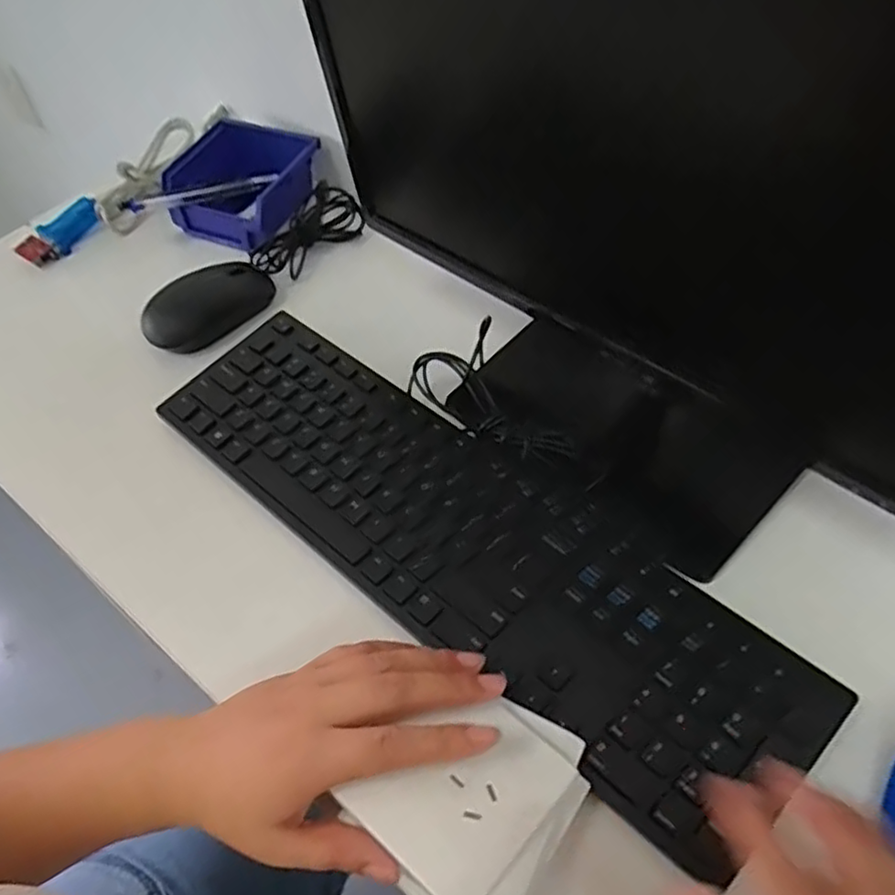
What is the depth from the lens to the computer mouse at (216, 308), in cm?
53.4
